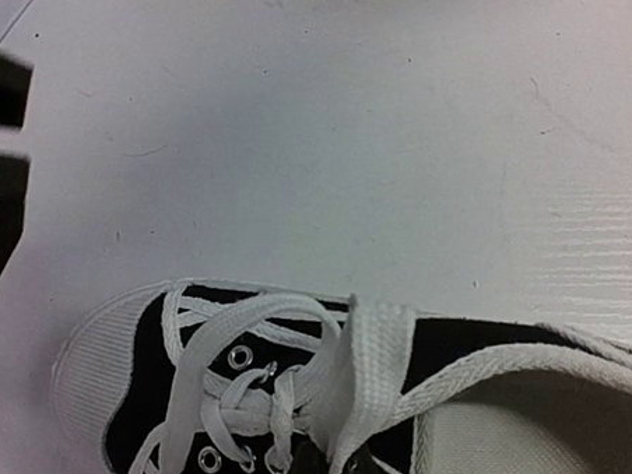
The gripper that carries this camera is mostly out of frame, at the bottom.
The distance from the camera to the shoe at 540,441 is twelve centimetres.
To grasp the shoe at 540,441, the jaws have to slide right.
